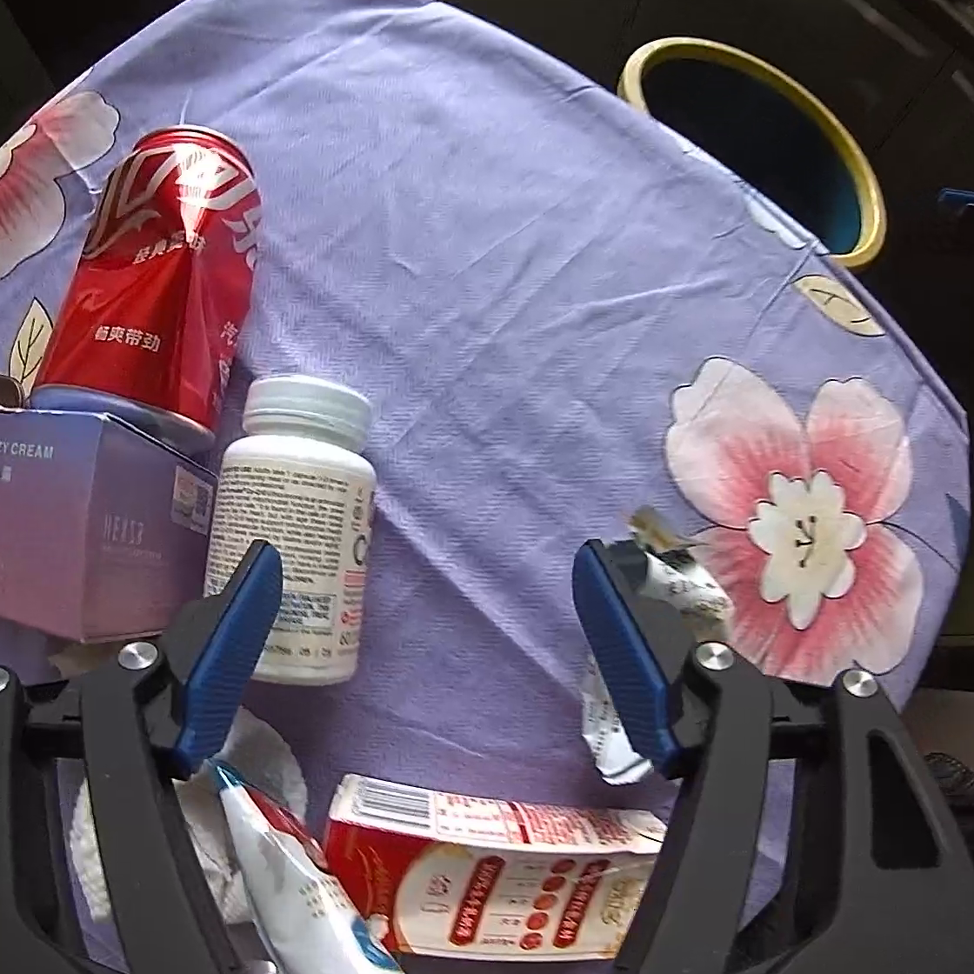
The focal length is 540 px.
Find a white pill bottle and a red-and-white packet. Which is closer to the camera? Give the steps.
White pill bottle: at (298, 481), depth ≈ 13.4 cm
Red-and-white packet: at (443, 874), depth ≈ 11.1 cm
Compare the depths: 11.1 < 13.4
Closer to the camera: red-and-white packet
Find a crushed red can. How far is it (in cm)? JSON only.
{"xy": [153, 312], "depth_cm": 13.4}
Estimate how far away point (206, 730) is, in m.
0.070
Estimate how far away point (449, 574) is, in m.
0.170
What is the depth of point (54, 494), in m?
0.101
